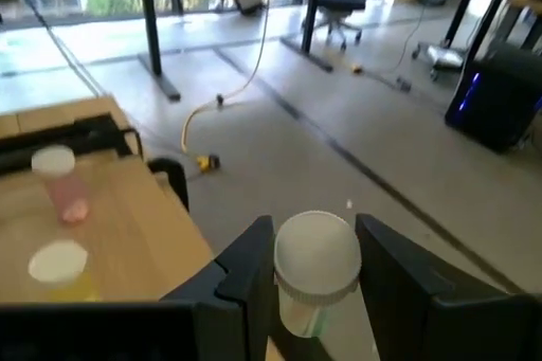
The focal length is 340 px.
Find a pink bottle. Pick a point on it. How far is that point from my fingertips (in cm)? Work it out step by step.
Where the fingertips would meet: pixel (317, 229), depth ≈ 10.9 cm
Pink bottle: pixel (52, 163), depth ≈ 24.0 cm
Forward = object depth − fingertip depth = 24.0 − 10.9 = 13.1 cm
Right of the fingertips ≈ -17.4 cm
Down from the fingertips ≈ -2.4 cm
Distance = √(forward² + right² + down²) = √(13.1² + (-17.4)² + (-2.4)²) = 21.9 cm
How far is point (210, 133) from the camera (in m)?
2.06
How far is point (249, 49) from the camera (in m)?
3.06
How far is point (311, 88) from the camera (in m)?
2.64
